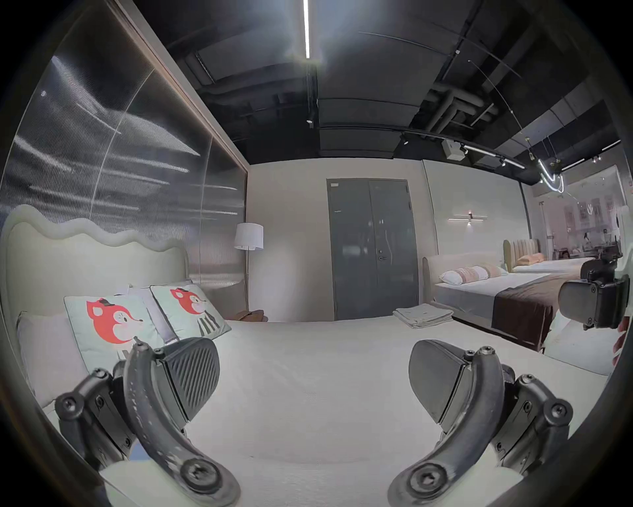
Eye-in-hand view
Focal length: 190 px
In camera coordinates, point (449, 146) has a depth of 9.2 feet.
In camera coordinates, point (461, 158) has a depth of 9.5 feet.
In camera coordinates, point (229, 218) has a depth of 7.9 feet.
In camera coordinates, point (369, 312) has a depth of 9.2 feet.
